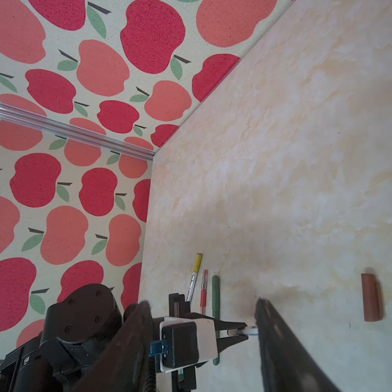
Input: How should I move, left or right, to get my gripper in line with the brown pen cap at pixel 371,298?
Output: That's right.
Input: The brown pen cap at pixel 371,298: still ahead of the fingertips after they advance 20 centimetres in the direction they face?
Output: Nope
